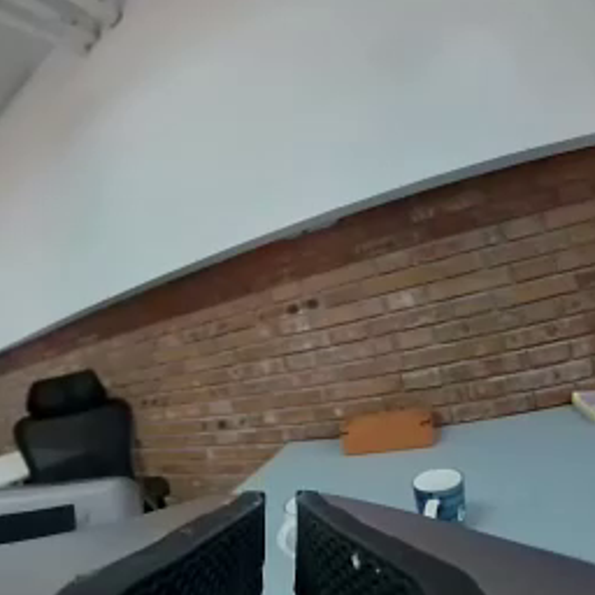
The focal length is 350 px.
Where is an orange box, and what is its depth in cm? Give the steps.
Position in the image: (391, 428)
Edge pixels: (343, 436), (433, 426)
Size in the image = sqrt((433 - 343)**2 + (436 - 426)**2) = 91 px
Actual size ~ 23.2 cm
Depth = focal length * actual size / size in the image = 350 * 23.2 / 91 = 89.2 cm
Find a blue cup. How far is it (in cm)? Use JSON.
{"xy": [438, 491], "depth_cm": 45.5}
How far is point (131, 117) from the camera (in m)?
1.246
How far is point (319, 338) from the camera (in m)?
1.090
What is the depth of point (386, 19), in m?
0.780
